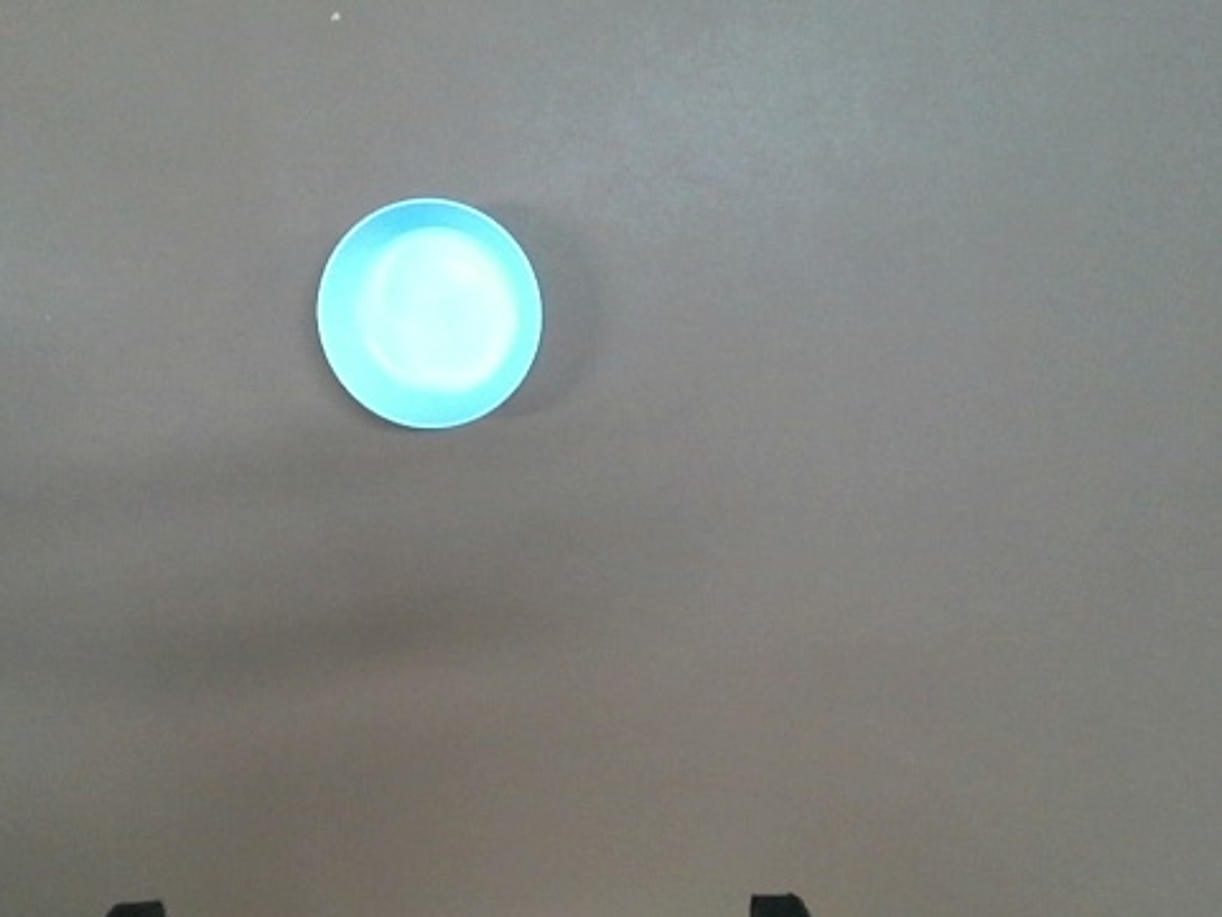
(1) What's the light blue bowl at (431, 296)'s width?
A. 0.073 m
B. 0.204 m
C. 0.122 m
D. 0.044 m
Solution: C
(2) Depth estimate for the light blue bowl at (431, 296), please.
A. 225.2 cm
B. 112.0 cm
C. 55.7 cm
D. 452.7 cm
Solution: C
